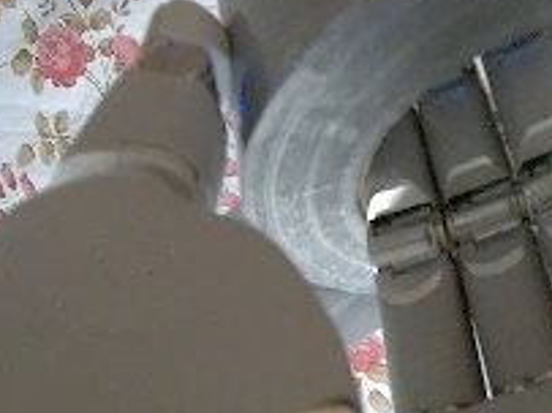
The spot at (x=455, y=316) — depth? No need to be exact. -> 9 cm
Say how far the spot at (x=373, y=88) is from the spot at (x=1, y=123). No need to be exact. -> 58 cm
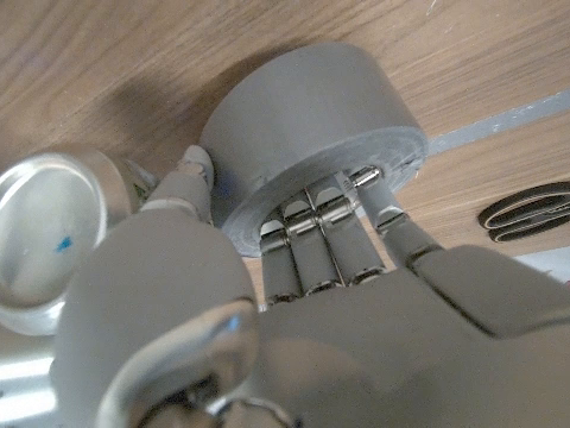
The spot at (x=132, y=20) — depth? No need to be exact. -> 14 cm
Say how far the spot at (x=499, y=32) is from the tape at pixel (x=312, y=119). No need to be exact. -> 14 cm
